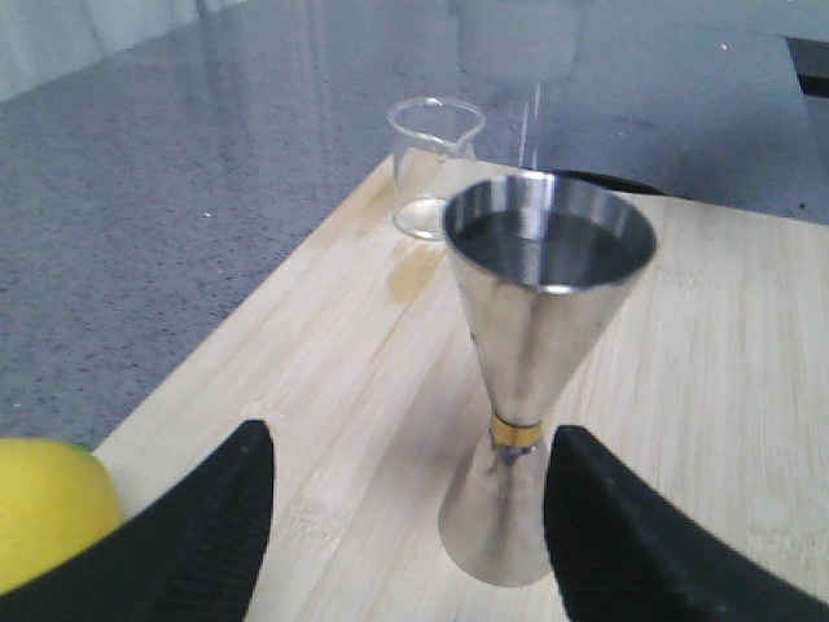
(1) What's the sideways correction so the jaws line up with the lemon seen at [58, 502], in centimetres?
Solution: Left by 8.8 cm
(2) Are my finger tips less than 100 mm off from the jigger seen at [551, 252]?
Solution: Yes
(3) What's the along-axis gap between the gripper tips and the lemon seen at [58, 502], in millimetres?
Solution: 36 mm
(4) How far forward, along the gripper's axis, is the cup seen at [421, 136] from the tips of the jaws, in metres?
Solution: 0.220 m
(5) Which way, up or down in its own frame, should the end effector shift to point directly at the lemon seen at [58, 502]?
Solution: Down
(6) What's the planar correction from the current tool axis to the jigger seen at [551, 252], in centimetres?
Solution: Right by 3.5 cm / up by 2.4 cm
